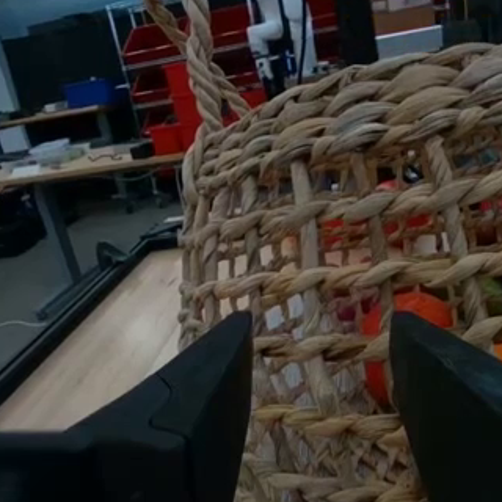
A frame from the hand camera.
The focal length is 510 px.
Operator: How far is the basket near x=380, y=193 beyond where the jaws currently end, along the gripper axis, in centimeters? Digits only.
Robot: 3.1
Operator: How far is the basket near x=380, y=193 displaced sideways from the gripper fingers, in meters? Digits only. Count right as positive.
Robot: +0.014
